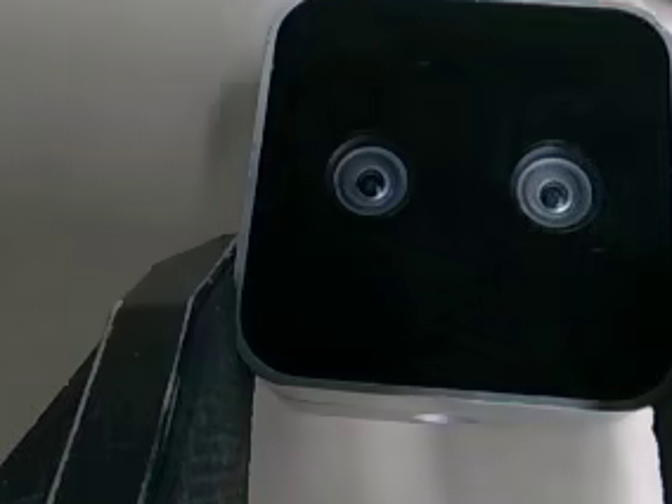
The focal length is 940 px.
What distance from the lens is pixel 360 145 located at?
9.3 cm

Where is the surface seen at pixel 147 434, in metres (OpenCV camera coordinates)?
(-0.013, 0.013, 0.067)

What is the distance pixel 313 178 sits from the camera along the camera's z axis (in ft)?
0.30

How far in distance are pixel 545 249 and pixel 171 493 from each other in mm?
43

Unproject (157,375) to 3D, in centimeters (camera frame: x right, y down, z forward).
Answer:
(-1.3, 0.9, 7.1)

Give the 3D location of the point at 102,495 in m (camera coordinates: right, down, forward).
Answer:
(-0.016, 0.016, 0.064)

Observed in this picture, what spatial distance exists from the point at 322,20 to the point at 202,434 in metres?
0.05

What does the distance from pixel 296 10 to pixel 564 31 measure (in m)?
0.03

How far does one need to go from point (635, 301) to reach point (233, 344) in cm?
3.8

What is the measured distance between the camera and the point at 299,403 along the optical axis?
11.0 cm

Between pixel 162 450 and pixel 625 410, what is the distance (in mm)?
43

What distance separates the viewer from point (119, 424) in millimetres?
68

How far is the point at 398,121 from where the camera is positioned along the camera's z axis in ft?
0.31

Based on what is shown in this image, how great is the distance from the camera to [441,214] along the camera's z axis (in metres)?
0.09

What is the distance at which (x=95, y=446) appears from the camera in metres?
0.07

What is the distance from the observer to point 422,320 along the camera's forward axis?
8.9cm

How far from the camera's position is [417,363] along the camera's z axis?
88 mm

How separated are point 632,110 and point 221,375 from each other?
0.05m
